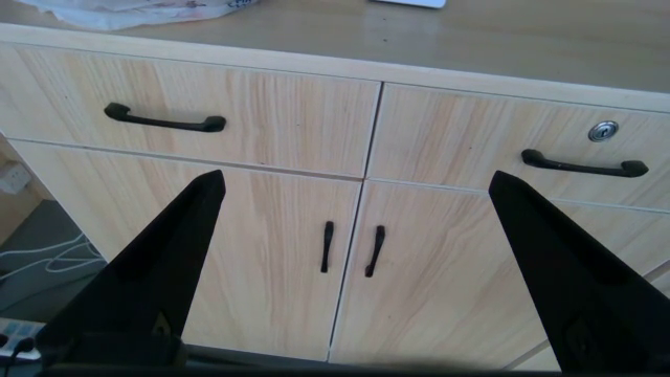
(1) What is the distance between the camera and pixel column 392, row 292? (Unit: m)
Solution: Close to 0.612 m.
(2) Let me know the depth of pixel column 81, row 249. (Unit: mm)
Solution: 1207 mm, roughly.
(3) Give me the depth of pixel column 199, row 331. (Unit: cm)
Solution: Pixel column 199, row 331 sits about 85.6 cm away.
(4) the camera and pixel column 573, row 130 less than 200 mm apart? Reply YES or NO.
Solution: NO.
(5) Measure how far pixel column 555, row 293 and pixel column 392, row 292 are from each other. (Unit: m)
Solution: It's about 0.541 m.
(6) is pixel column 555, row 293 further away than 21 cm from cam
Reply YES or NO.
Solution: NO.
